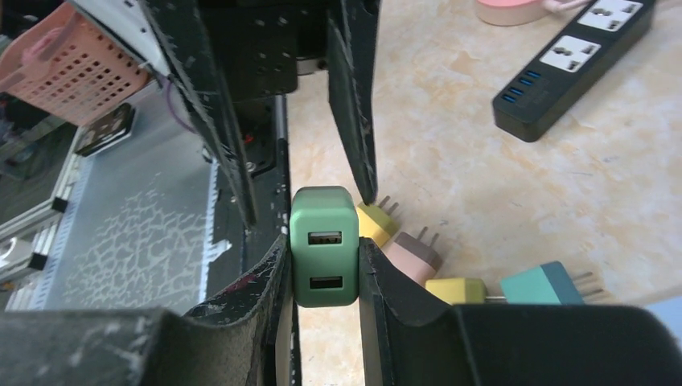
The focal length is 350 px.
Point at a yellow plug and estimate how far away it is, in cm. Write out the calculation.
Position in the image: (377, 224)
Endpoints: (376, 205), (382, 245)
Size in pixels = √((382 - 376)² + (245 - 205)²) = 40 px
True size ≈ 3.9 cm
Depth = focal length × true size / size in pixels = 350 × 3.9 / 40 = 34.1 cm
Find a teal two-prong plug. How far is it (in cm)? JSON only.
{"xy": [540, 285], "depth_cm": 24.6}
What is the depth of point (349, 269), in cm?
13.1
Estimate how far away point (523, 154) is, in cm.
32.3
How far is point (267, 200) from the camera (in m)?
0.444
